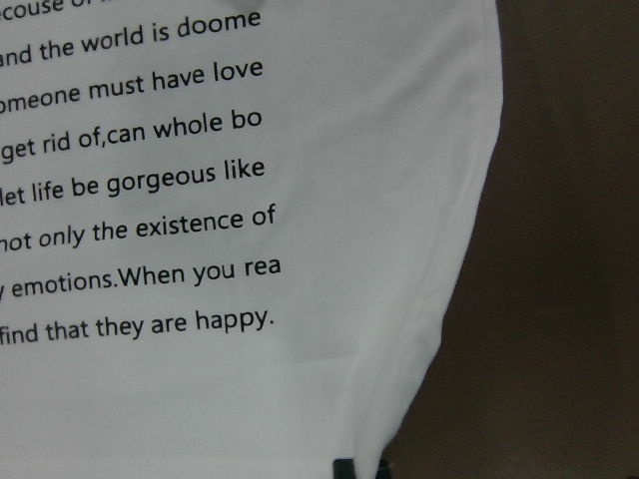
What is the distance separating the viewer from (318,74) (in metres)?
0.20

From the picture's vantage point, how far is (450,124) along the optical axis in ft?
0.62

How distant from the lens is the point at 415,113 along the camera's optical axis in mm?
192

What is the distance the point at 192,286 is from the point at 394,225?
0.09m

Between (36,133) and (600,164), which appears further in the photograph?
(36,133)

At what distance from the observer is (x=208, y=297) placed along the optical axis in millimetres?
200

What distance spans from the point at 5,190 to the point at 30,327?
0.211 feet

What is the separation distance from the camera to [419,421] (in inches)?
7.67

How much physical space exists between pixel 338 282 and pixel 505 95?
0.342 ft

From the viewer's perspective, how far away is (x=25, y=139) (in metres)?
0.21

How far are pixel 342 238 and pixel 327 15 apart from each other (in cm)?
9.5

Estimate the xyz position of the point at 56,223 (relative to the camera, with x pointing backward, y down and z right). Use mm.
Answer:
(-208, -7, -119)

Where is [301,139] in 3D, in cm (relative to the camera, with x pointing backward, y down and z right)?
(-19.7, -4.2, -0.8)

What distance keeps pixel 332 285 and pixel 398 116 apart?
7.6 centimetres

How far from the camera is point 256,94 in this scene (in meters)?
0.20

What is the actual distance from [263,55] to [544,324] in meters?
0.16

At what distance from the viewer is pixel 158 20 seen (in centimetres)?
20.3

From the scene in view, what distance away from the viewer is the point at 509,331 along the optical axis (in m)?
0.19

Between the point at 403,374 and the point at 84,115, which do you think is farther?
the point at 84,115

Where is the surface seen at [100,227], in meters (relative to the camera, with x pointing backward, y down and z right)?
(-0.206, -0.005, -0.098)

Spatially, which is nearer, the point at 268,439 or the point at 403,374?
the point at 403,374
